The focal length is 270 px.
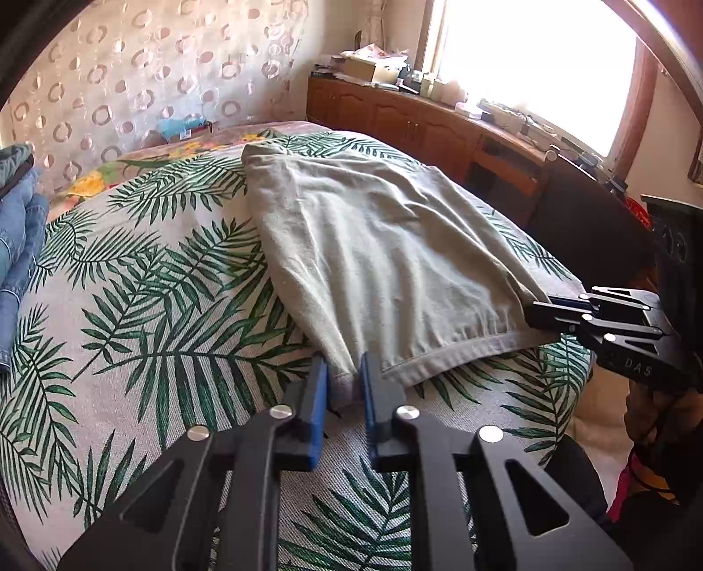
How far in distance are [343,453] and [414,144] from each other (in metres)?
1.506

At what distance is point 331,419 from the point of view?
117mm

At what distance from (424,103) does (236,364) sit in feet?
4.854

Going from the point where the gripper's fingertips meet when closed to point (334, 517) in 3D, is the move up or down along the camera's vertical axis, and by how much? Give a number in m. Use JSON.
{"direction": "down", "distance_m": 0.058}

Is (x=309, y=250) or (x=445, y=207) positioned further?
(x=445, y=207)

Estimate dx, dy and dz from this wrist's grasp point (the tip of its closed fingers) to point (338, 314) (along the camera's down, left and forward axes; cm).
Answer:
(-2.6, 0.3, 0.9)

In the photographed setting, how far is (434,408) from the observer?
12.5 centimetres

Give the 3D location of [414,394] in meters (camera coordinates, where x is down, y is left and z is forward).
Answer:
(0.050, -0.036, 0.129)

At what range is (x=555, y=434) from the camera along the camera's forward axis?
0.114 meters

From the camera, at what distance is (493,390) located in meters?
0.133

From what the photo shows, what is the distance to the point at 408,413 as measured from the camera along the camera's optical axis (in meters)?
0.075

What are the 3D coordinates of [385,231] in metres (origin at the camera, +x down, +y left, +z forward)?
(-0.047, -0.030, 0.193)

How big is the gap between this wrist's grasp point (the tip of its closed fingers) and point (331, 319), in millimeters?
24

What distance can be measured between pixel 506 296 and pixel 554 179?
2.099 ft

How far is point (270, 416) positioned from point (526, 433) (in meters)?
0.140

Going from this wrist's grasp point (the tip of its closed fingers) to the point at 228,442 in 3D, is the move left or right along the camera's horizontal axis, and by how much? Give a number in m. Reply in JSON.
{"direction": "left", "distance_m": 0.032}

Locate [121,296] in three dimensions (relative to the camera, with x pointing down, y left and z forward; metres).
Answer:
(0.000, 0.155, 0.141)

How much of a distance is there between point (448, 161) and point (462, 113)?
27.3cm

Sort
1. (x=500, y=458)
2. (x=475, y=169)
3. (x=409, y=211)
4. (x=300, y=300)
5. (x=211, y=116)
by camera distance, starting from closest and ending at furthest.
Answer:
(x=500, y=458) < (x=300, y=300) < (x=409, y=211) < (x=475, y=169) < (x=211, y=116)

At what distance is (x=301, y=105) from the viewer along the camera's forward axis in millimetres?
1734

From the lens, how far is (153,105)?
3.574 feet

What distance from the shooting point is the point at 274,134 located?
3.513ft

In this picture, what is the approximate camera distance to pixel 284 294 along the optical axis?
144mm

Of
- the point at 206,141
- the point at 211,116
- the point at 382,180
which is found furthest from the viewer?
the point at 211,116

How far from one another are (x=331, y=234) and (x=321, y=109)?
80.29 inches

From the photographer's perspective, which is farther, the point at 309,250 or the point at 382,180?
the point at 382,180

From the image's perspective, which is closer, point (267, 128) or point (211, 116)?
point (267, 128)
